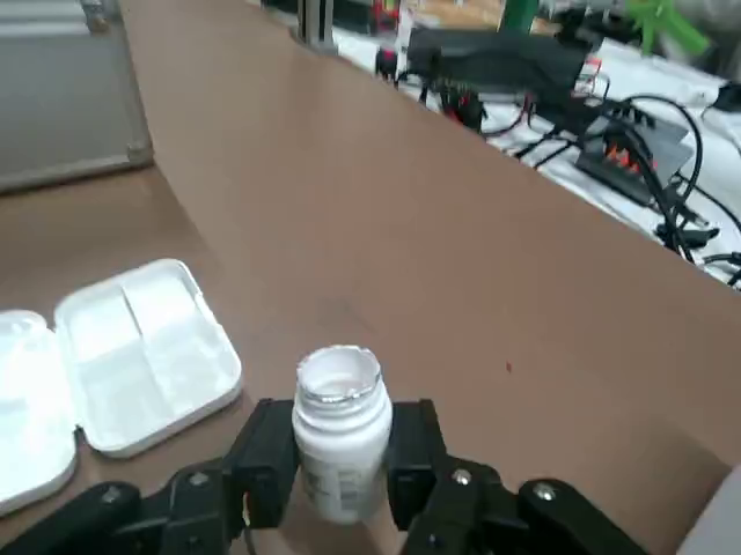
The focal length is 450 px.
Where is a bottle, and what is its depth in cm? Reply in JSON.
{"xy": [340, 435], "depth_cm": 11.7}
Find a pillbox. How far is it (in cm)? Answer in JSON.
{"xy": [115, 357], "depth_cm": 23.4}
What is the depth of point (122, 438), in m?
0.203
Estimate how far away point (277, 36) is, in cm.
71.1
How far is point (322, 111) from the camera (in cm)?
52.3
